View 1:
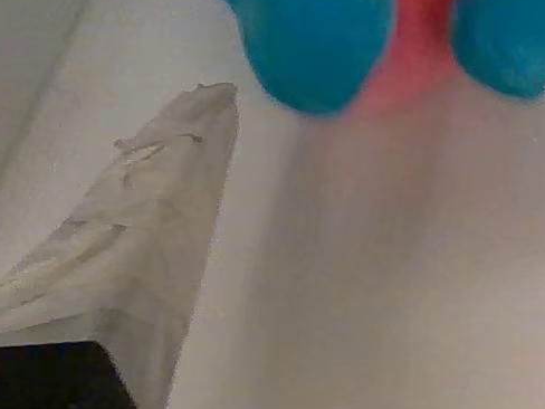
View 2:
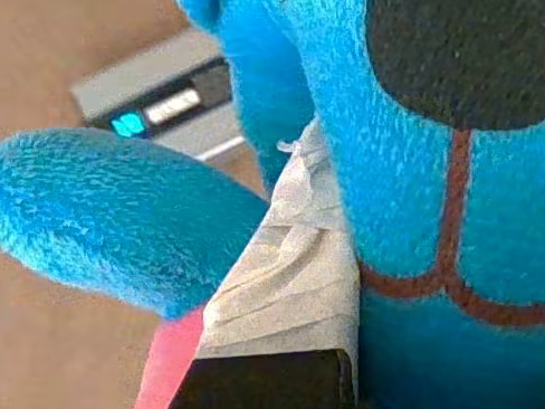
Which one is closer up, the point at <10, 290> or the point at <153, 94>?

The point at <153, 94>, I think.

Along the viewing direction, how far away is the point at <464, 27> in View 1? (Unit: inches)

Roughly 5.9 inches from the viewpoint.

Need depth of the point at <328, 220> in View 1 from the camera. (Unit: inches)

The camera is 8.4 inches from the point at <328, 220> in View 1.

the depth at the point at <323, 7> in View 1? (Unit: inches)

5.3 inches.

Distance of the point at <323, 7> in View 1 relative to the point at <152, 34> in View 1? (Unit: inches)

Roughly 4.3 inches.

